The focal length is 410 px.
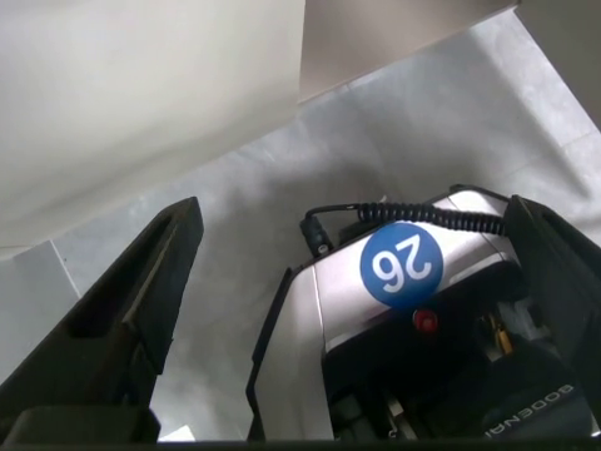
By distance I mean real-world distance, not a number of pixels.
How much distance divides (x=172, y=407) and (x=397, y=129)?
0.598 meters

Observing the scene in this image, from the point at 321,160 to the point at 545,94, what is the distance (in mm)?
425

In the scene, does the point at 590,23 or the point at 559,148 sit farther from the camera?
the point at 559,148

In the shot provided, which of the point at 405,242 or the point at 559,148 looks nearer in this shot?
the point at 405,242

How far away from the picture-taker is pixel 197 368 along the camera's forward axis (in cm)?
68.1

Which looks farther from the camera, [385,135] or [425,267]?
[385,135]

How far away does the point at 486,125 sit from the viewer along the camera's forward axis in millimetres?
699

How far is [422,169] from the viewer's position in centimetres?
69.6

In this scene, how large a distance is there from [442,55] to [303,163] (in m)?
0.304

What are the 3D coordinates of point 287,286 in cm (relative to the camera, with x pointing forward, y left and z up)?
(45.7, 1.4, -6.8)

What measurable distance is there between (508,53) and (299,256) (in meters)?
0.513

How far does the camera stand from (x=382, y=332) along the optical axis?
457mm

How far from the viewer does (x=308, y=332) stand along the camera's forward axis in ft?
1.479

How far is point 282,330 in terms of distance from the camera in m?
0.454

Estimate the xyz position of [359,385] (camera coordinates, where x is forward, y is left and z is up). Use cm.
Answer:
(48.0, -7.2, -19.1)

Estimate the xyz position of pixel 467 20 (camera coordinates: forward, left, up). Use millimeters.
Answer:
(527, -222, 271)

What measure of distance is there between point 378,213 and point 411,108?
319 millimetres

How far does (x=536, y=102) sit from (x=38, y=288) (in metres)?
0.857

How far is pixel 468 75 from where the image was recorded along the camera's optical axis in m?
0.694

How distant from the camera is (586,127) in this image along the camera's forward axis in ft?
2.339

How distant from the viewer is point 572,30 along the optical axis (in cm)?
53.7
